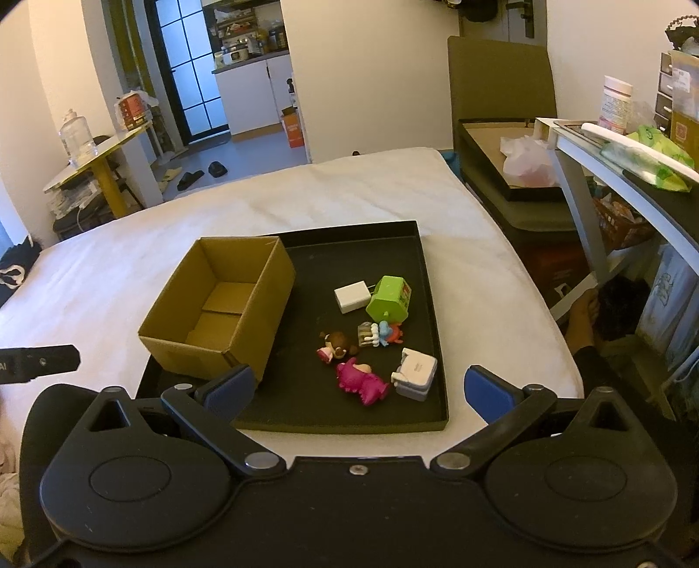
The estimated depth of the spot at (609, 137) from the camera is 256 mm.
Of the spot at (582, 309) and the spot at (473, 358), nearest the camera position is the spot at (473, 358).
Comparing the spot at (568, 328) with the spot at (493, 239), the object at greater depth is the spot at (568, 328).
The depth of the spot at (516, 438) is 62 mm.
Seen from the camera, the spot at (513, 56) lies at a depth of 732 mm.
distance from the spot at (568, 328) to the spot at (493, 239) is roughly 316 mm
In the real scene, the spot at (582, 309) and the spot at (609, 137) are separated by 488 mm, point to point.
